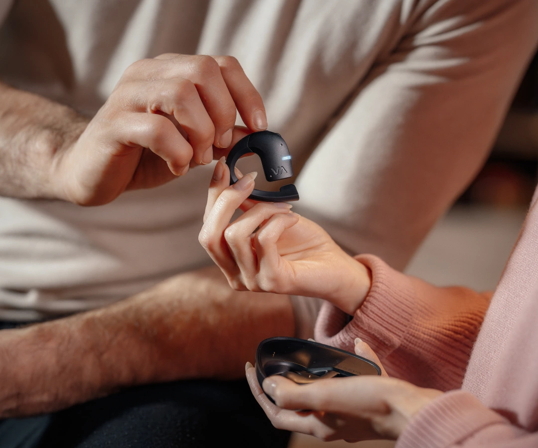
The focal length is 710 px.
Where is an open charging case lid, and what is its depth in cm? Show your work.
Position in the image: (308, 361)
Opposite edges: (256, 356), (380, 368)
Size in pixels = sqrt((380 - 256)^2 + (368 - 356)^2) = 125 px
Physical size: about 9.4 cm
Distance from the camera = focal length * physical size / size in pixels = 710 * 9.4 / 125 = 53.4 cm
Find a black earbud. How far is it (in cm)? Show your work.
Position in the image: (269, 163)
Opposite edges: (247, 135), (290, 200)
Size in pixels = sqrt((290 - 247)^2 + (200 - 135)^2) = 78 px
Physical size: about 6.2 cm
Distance from the camera = focal length * physical size / size in pixels = 710 * 6.2 / 78 = 56.4 cm
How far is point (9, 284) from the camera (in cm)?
71.2
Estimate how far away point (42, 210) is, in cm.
71.7
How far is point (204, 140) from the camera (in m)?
0.533
